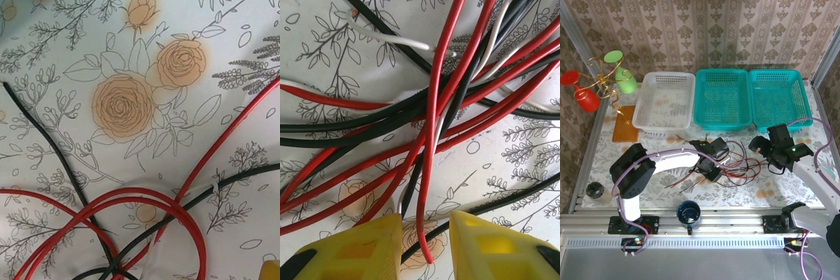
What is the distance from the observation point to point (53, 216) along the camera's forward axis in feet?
0.707

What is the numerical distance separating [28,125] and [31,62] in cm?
4.3

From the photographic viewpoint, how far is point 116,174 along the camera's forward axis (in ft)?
0.667

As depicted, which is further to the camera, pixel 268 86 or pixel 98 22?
pixel 98 22

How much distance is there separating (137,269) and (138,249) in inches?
0.49

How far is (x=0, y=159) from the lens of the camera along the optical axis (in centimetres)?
22.5

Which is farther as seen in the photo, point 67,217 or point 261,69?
point 67,217

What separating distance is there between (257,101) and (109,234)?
11.4 cm

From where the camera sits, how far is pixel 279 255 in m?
0.182

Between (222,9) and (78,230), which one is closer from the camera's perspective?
(222,9)

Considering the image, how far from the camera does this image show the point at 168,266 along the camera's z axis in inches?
7.76

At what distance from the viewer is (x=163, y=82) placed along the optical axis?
19.5 centimetres

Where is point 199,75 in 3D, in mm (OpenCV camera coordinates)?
(32, -35, 189)

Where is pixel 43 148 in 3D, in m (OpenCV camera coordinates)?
(-0.065, 0.005, 0.216)

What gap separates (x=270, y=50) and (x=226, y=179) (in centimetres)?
7.0

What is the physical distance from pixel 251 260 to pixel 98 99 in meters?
0.125

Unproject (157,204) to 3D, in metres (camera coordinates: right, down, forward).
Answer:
(0.010, 0.037, 0.192)

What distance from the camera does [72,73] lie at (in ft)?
0.685

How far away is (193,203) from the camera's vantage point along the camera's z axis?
0.623 feet

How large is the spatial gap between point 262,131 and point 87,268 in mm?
134

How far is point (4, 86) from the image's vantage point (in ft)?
0.722
